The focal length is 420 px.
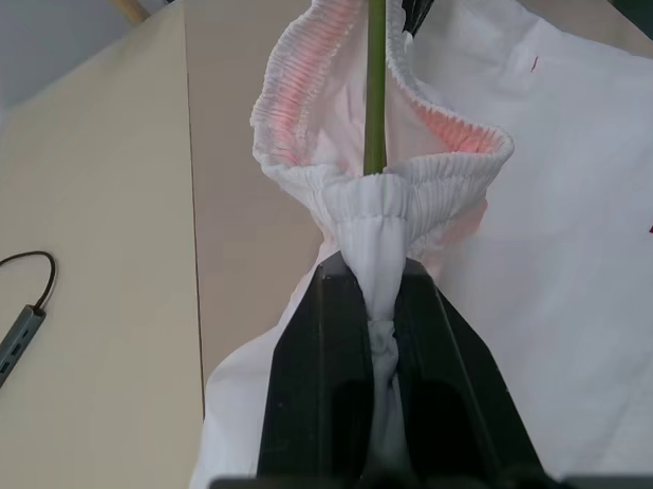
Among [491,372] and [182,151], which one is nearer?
[491,372]

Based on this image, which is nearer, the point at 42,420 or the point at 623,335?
the point at 623,335

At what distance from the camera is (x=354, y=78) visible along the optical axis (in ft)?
0.489

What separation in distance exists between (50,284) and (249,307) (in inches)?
10.26

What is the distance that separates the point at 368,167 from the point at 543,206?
0.664 feet

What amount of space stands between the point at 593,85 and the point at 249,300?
280 millimetres

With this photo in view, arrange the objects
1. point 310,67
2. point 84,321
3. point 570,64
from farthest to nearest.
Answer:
point 84,321 → point 570,64 → point 310,67

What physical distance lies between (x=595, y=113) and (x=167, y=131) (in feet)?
1.386

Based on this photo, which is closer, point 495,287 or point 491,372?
point 491,372

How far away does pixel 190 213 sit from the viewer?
1.304 feet

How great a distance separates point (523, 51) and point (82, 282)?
0.463m

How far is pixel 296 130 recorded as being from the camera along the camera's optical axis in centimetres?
14.6

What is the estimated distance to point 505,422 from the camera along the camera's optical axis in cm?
5.8

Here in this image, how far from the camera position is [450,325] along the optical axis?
0.066 m

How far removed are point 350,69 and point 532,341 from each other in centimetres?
17.4

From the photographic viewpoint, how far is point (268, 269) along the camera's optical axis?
1.050 feet

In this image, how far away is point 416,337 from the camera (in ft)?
0.210

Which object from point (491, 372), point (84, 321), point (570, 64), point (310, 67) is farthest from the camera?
point (84, 321)

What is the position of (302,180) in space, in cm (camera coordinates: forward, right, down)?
(9.5, -0.5, -1.5)

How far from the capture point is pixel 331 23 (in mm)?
143

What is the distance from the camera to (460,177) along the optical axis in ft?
0.312

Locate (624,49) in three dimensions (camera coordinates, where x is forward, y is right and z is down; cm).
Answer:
(28.1, 20.5, -13.4)

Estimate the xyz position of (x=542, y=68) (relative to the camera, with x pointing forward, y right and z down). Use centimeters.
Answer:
(30.0, 15.8, -12.9)
